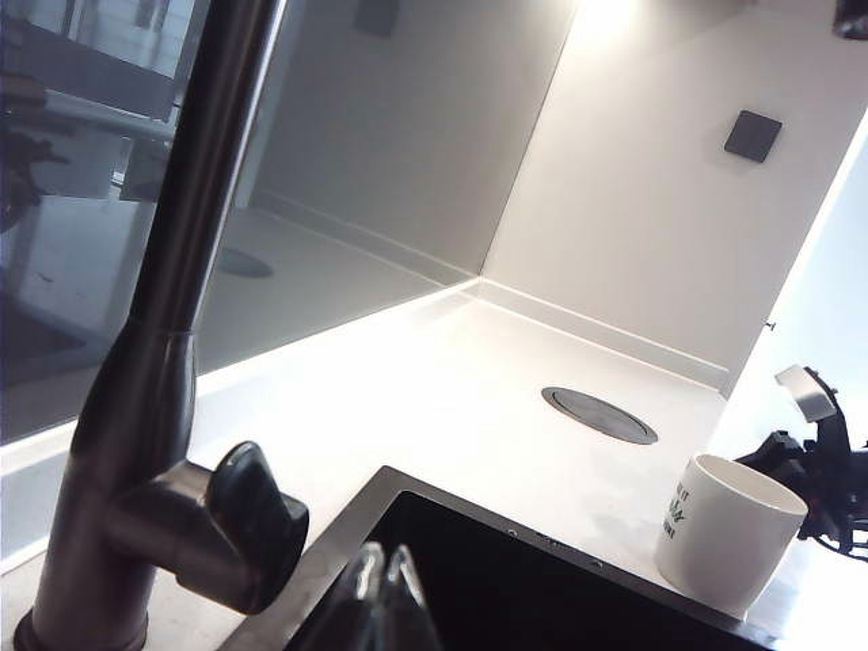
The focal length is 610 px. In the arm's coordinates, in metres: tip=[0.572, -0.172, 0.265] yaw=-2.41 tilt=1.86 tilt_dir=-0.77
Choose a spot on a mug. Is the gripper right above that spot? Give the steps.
Mug: at (726, 533)
Going straight down, the gripper lands: below the image
Offset right in the image ≈ 0.250 m
Offset up in the image ≈ 0.326 m
Image right, in the arm's axes = (cos(yaw), sin(yaw)) = (cos(-2.41), sin(-2.41)) = (-0.744, -0.668)
Image up, in the arm's axes = (-sin(yaw), cos(yaw)) = (0.668, -0.744)
Move = offset right × image right + offset up × image up = 0.250 × (-0.744, -0.668) + 0.326 × (0.668, -0.744) = (0.032, -0.410) m
Target = tip + move = (0.572, -0.172) + (0.032, -0.410) = (0.604, -0.582) m
Distance to move = √(0.032² + (-0.410)²) = 0.411 m
Lined up (within 0.02 m)? 0.411 ≥ 0.02, so no
